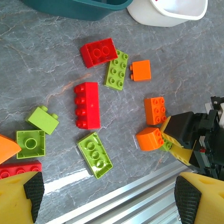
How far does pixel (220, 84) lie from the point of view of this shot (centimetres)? Roughly 49.2 centimetres.
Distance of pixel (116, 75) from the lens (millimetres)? The depth is 297 millimetres.
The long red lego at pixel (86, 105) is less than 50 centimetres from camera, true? yes
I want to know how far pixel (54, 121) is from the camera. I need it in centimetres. Roughly 21.9 centimetres.
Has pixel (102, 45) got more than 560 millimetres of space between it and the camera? no
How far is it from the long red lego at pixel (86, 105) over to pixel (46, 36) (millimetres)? That's roughly 110 millimetres.
